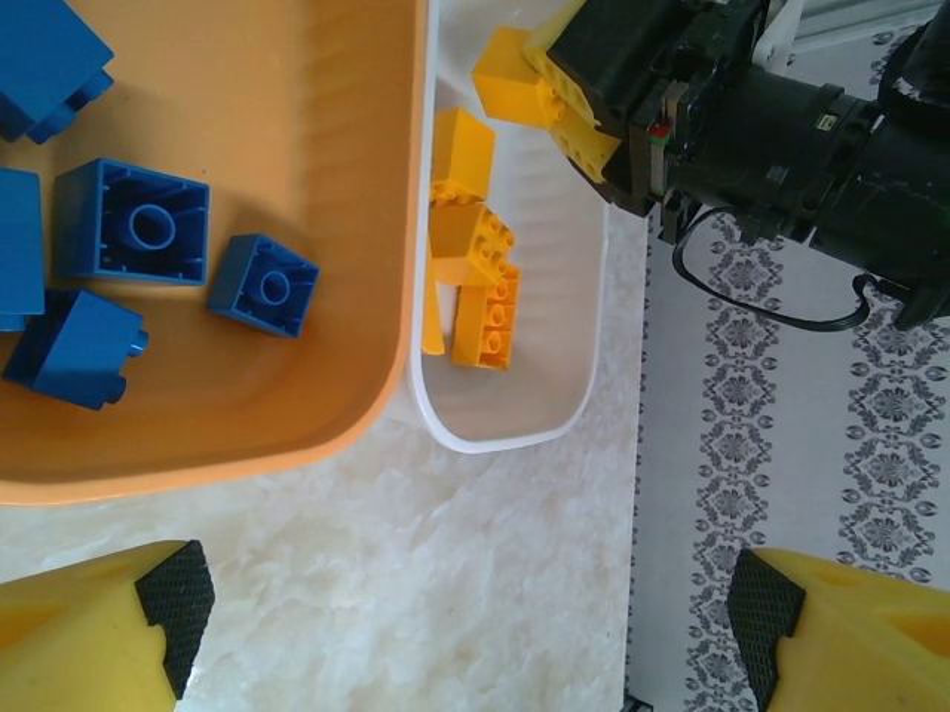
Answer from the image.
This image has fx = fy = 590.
jaw alignment to the yellow lego brick located at [515, 95]: Right: 22 mm; up: 64 mm
viewer distance to the blue brick located at [264, 285]: 232 mm
lateral correction for the white container located at [472, 408]: Right: 2 mm
the yellow lego brick located at [515, 95] forward distance from tips along the tool axis: 247 mm
fingers to the white container located at [472, 408] forward along the approach axis: 219 mm
lateral correction for the blue brick located at [264, 285]: Left
